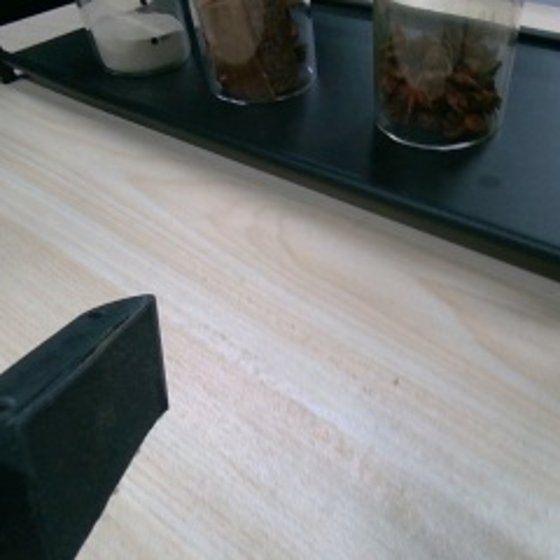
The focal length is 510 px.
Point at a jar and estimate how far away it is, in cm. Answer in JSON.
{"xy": [444, 40], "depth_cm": 20.9}
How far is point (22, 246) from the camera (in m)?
0.219
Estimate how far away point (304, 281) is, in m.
0.198
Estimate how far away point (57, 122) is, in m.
0.298
